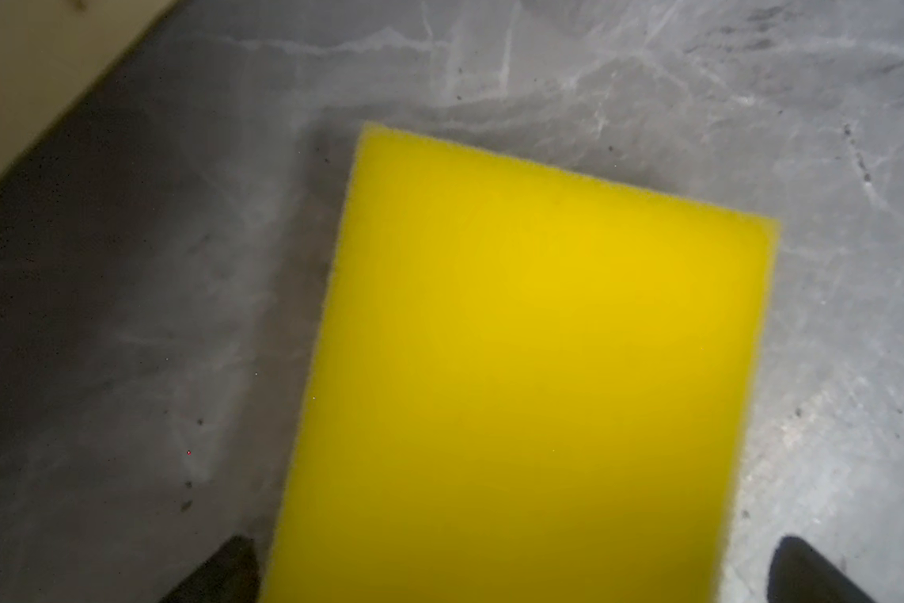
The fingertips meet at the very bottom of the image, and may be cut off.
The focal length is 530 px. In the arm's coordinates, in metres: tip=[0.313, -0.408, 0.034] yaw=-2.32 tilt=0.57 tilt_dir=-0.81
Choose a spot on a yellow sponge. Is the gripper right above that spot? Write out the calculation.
Yellow sponge: pixel (489, 587)
Where the gripper would land: (511, 574)
Gap right in the picture ≈ -0.004 m
Gap up in the picture ≈ 0.004 m
Picture right, in the arm's axes = (cos(yaw), sin(yaw)) = (cos(-2.32), sin(-2.32)) = (-0.681, -0.732)
Picture up, in the arm's axes = (-sin(yaw), cos(yaw)) = (0.732, -0.681)
Move = gap right × picture right + gap up × picture up = -0.004 × (-0.681, -0.732) + 0.004 × (0.732, -0.681) = (0.006, 0.000) m
Goal = tip + move = (0.313, -0.408) + (0.006, 0.000) = (0.319, -0.408) m
Distance to move = √(0.006² + 0.000²) = 0.006 m
Lined up (within 0.02 m)? 0.006 < 0.02, so yes
